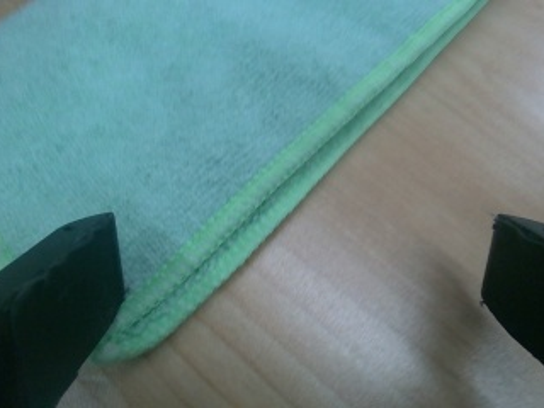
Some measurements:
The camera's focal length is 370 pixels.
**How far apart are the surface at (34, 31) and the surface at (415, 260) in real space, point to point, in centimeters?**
The estimated distance from the surface at (415, 260) to the surface at (34, 31) is 16cm.

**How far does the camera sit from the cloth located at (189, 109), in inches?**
The cloth located at (189, 109) appears at a camera distance of 5in.

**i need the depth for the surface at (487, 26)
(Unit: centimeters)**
The surface at (487, 26) appears at a camera distance of 15cm.

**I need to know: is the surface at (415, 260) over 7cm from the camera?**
Yes

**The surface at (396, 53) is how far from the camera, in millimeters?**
The range from the camera to the surface at (396, 53) is 136mm.

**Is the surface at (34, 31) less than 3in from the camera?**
No

